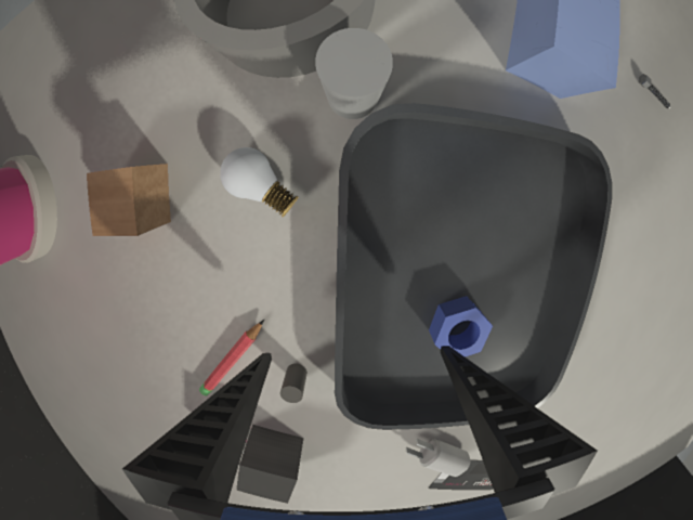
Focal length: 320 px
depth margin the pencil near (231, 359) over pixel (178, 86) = 4.6 centimetres
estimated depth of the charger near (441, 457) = 20.9 centimetres
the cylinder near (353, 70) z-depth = 9.6 centimetres
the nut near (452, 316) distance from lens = 17.0 centimetres
